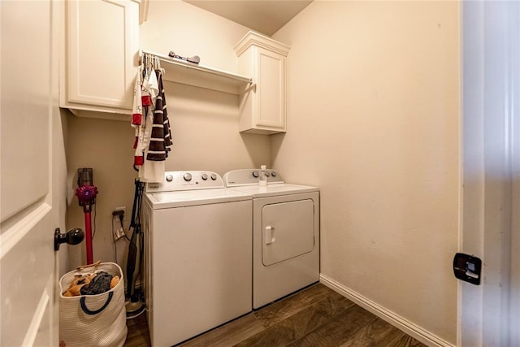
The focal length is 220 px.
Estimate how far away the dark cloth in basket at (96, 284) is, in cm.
131.2
